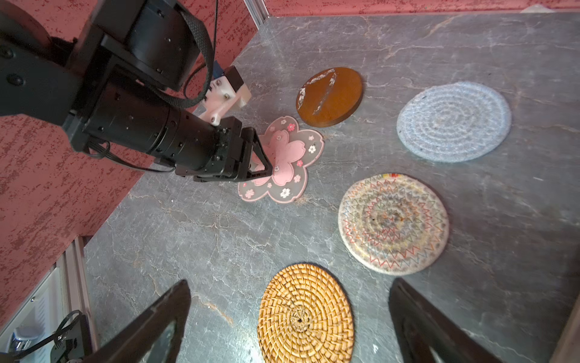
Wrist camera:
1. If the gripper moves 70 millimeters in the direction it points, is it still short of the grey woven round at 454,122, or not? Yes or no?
yes
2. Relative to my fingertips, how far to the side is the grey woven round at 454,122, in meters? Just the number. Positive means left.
-0.197
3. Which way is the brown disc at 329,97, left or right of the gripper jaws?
right
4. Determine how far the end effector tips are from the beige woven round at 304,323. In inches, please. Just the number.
6.1
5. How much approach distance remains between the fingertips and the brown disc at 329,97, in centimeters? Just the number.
28.2
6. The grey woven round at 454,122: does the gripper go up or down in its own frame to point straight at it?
up
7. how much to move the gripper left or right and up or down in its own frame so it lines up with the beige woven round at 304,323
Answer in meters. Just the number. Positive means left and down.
[-0.021, 0.139]
